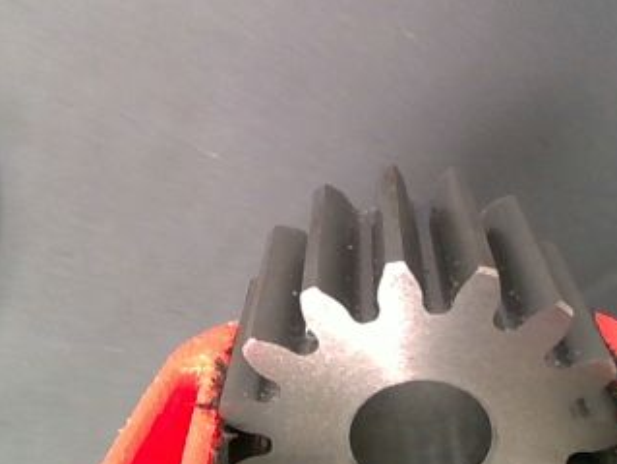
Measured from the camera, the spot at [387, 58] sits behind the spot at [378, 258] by 8.8 cm.
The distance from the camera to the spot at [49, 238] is 19.4 cm.
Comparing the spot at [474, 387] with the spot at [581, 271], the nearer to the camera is the spot at [474, 387].
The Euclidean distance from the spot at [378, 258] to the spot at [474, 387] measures 1.6 cm.
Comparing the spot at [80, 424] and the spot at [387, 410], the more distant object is the spot at [80, 424].
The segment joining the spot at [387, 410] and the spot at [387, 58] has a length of 10.0 cm.
